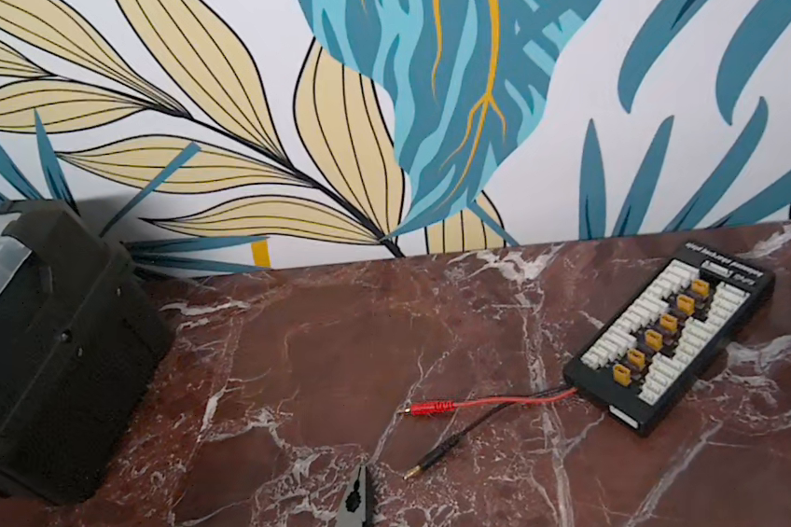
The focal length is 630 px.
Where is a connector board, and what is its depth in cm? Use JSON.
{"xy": [658, 344], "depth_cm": 43.1}
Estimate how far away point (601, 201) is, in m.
0.526
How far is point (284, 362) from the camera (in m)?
0.571
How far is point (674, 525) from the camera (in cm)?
37.5
